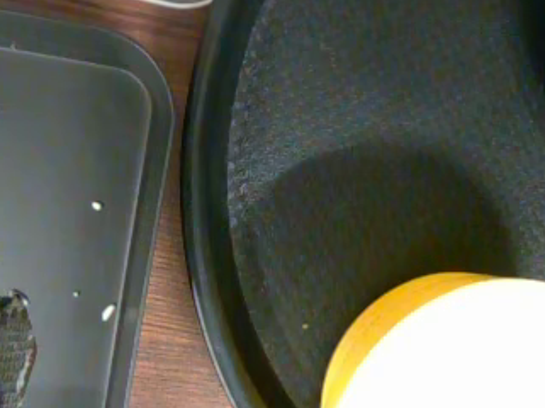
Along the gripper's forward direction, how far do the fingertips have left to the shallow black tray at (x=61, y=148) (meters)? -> 0.099 m
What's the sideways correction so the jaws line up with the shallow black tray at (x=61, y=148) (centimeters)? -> 8.4 cm to the left
